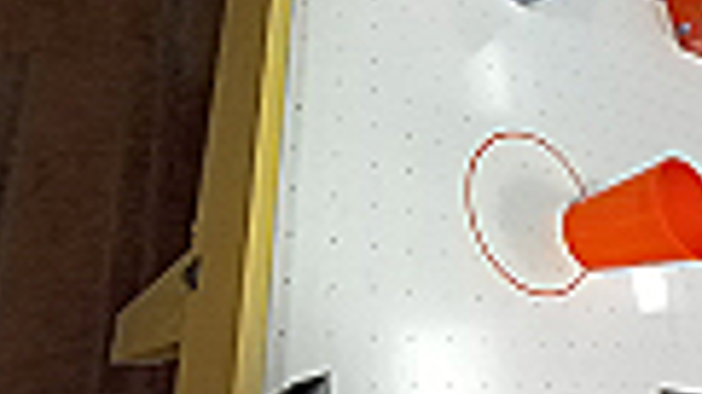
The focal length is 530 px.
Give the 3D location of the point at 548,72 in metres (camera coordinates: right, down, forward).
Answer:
(0.168, -0.107, 0.432)

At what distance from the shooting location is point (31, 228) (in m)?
0.94

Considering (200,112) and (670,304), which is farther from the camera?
(200,112)

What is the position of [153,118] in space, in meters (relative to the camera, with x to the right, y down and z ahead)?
(-0.388, -0.157, 1.078)

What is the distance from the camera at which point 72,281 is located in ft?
3.10

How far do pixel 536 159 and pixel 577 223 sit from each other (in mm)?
58

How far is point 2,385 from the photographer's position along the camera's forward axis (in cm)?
86.7

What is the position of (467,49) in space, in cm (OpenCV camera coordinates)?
(9.0, -11.5, 39.6)

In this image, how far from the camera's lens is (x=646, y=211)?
317 mm

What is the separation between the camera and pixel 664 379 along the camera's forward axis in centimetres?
38.5

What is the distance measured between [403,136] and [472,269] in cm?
9.8

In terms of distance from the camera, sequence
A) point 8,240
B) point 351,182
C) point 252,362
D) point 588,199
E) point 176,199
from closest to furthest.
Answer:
point 252,362 → point 351,182 → point 588,199 → point 8,240 → point 176,199

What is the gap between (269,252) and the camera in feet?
0.86

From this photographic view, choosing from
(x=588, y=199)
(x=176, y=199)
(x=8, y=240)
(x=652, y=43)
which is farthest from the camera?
(x=176, y=199)

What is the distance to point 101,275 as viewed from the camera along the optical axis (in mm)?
962

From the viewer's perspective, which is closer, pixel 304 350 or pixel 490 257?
pixel 304 350

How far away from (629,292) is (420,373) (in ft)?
0.67

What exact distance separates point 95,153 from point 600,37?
889mm

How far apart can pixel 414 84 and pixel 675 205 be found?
20.9cm

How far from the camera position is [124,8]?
1121 millimetres

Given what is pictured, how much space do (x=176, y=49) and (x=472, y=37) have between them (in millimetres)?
893

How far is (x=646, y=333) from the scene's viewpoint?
1.285ft
